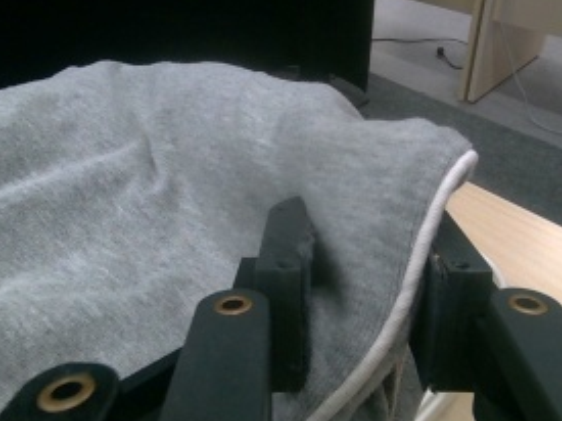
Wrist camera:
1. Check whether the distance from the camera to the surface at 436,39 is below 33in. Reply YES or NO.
NO
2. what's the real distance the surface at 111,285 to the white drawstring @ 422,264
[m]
0.084m
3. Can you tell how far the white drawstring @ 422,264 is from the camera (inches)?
3.1in
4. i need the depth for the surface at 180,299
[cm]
12.1cm
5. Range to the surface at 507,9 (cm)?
145.7cm
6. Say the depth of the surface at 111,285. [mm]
123mm
